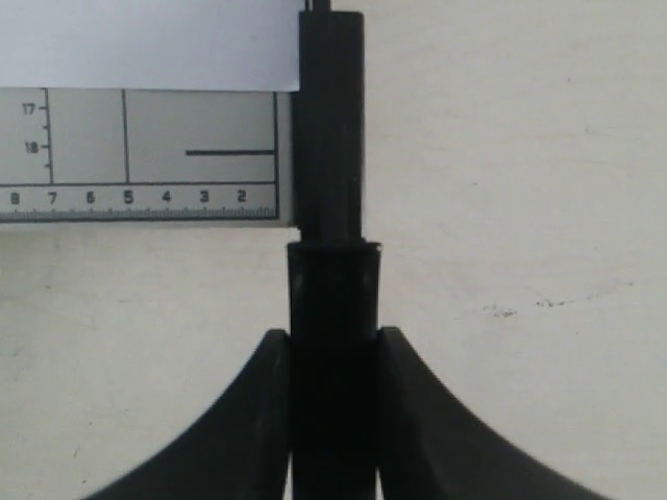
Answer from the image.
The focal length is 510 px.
1. Which would the camera see as farther away: point 142,143 or point 56,480? Answer in a sentence.
That's point 56,480.
2. What depth would a depth sensor at the camera report for point 153,411? Tell me briefly.
Depth: 0.19 metres.
3. What's the camera's distance to point 529,414? Answer in a sentence.
Point 529,414 sits about 0.18 metres away.
4. What is the depth separation between point 293,352 and point 215,349, the farther of the two? Answer in a sentence.
Point 215,349 is farther by 0.08 metres.
